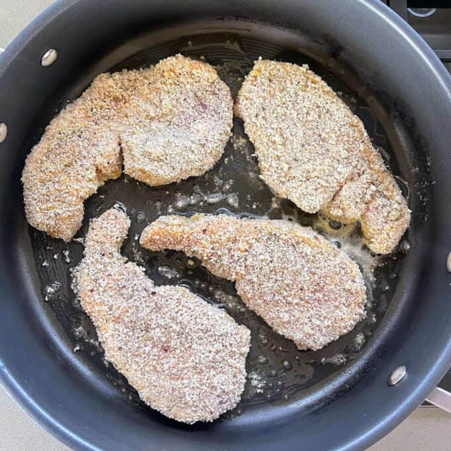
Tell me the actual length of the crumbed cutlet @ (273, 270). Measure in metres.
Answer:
0.150 metres.
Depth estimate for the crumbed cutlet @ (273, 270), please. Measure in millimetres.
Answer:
Its depth is about 511 millimetres.
